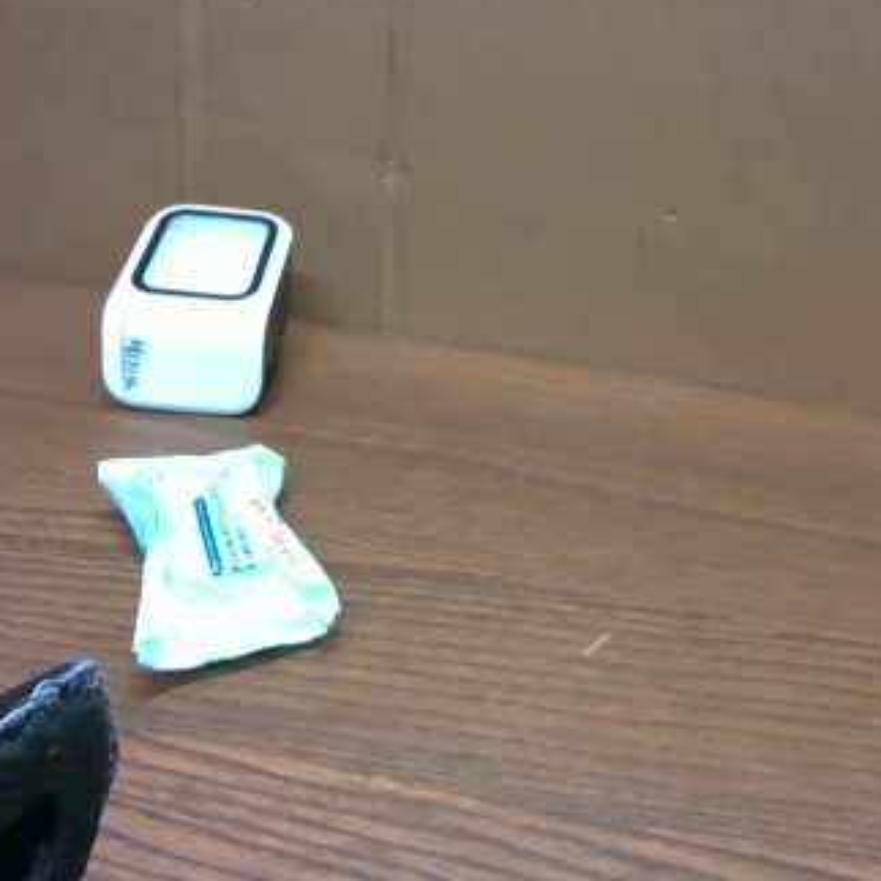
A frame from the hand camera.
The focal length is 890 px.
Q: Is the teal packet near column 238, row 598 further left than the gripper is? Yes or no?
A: Yes
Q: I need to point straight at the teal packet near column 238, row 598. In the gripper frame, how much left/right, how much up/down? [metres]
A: 0.11 to the left, 0.14 down
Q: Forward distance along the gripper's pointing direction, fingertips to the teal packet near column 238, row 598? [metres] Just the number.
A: 0.20
